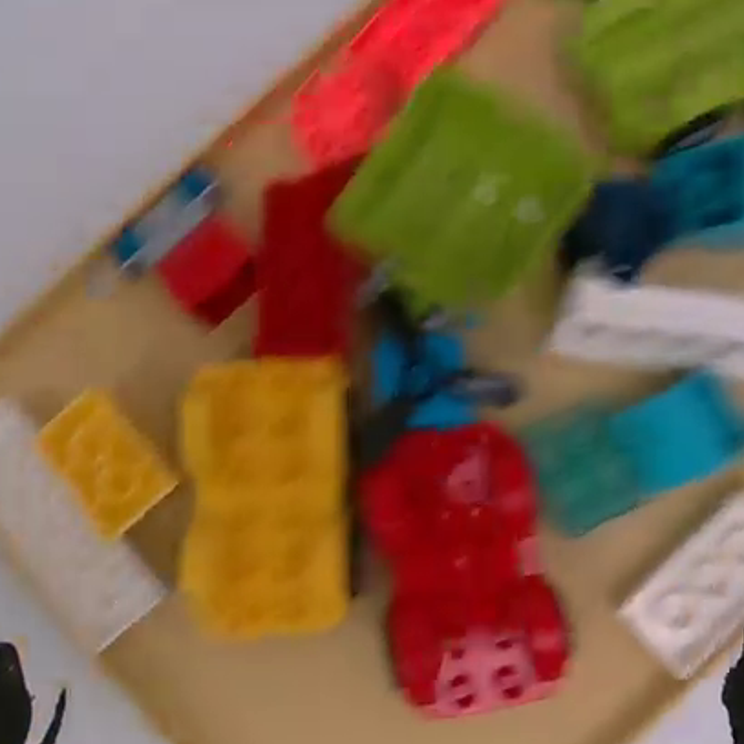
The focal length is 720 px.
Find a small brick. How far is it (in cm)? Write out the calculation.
Position in the image: (110, 461)
Opposite edges: (67, 406), (145, 512)
Apparent size = sqrt((145 - 67)^2 + (512 - 406)^2) = 132 px
Actual size: about 4.9 cm
Distance from the camera = focal length * actual size / apparent size = 720 * 4.9 / 132 = 26.7 cm
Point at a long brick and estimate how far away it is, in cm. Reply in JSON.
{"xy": [59, 536], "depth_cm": 26.9}
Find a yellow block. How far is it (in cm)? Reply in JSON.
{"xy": [264, 499], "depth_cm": 24.5}
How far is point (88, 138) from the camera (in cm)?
29.4
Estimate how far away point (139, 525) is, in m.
0.277
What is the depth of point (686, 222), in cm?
24.8
